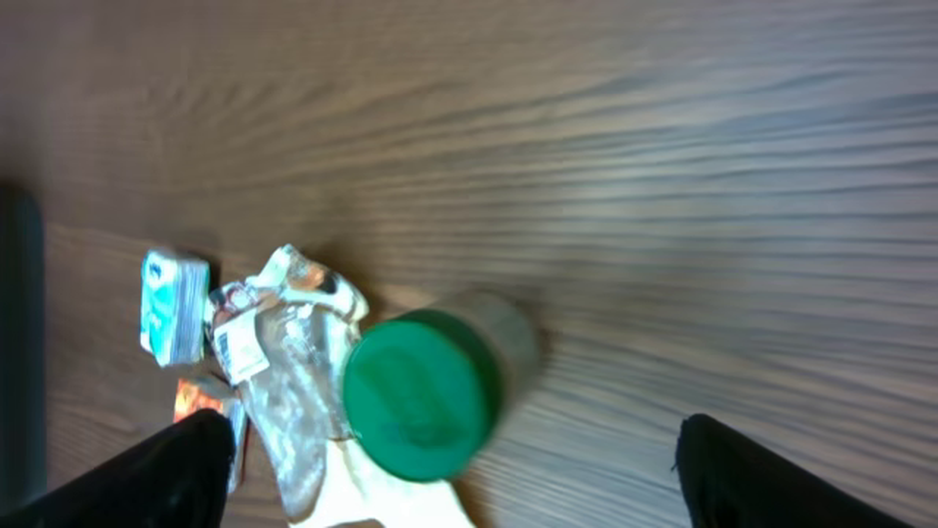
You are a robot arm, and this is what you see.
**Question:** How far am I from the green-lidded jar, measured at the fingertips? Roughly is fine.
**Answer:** Approx. 8 cm

